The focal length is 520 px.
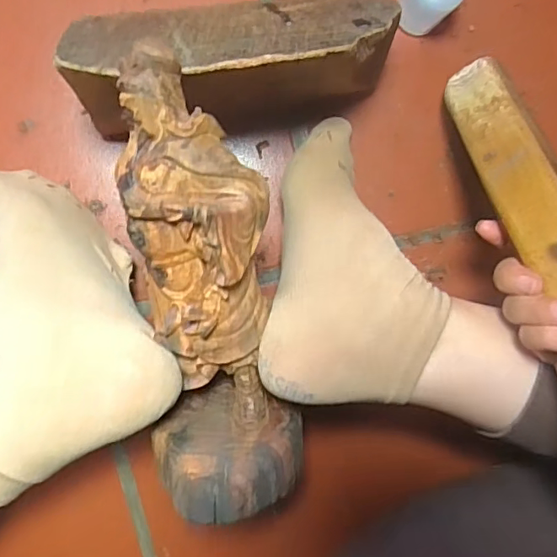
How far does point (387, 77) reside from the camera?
0.404m

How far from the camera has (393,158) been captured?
16.12 inches

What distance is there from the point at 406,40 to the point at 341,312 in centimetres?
24.9

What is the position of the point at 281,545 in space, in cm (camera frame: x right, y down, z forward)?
(0.3, 20.3, 39.7)

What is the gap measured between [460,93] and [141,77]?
0.769 ft

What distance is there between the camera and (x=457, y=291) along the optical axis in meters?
0.419

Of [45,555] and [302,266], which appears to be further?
[45,555]

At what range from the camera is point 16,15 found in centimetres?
37.0

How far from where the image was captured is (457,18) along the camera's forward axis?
413 mm

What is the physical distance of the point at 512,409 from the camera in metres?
0.295

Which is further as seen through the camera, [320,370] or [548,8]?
[548,8]

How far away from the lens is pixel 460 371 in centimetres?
29.2

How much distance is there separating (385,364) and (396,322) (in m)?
0.023

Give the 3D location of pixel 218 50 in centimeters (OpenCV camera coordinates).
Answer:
(-3.1, -11.7, 26.9)

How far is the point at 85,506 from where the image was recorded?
41.5 centimetres

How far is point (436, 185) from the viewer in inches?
16.45

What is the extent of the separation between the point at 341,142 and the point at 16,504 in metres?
0.369

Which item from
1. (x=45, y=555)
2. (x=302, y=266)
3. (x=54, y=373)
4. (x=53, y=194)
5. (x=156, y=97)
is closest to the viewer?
(x=156, y=97)

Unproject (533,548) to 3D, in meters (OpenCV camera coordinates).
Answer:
(0.162, 0.172, 0.332)

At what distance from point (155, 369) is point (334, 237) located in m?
0.127

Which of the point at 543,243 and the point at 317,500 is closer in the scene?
the point at 543,243

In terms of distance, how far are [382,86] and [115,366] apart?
288 mm

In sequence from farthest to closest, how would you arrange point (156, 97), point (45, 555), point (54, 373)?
point (45, 555) > point (54, 373) > point (156, 97)
